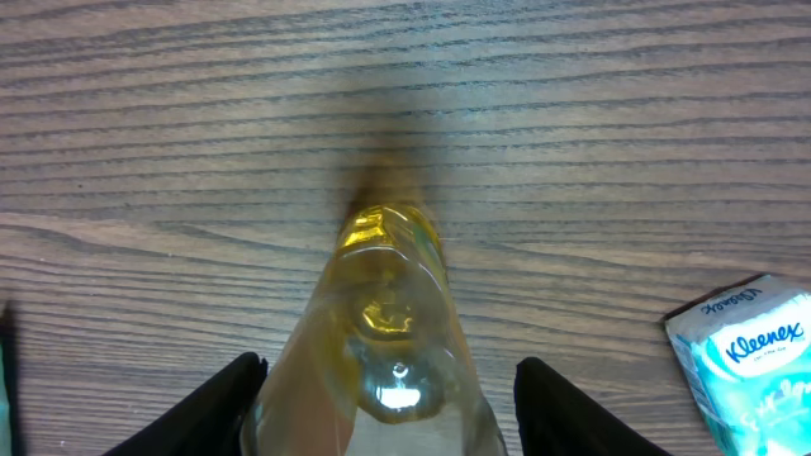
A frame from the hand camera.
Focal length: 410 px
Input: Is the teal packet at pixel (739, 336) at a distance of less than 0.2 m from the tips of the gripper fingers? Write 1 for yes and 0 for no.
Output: 1
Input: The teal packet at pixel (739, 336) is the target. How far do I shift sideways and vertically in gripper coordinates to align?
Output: right: 0.138 m, down: 0.039 m
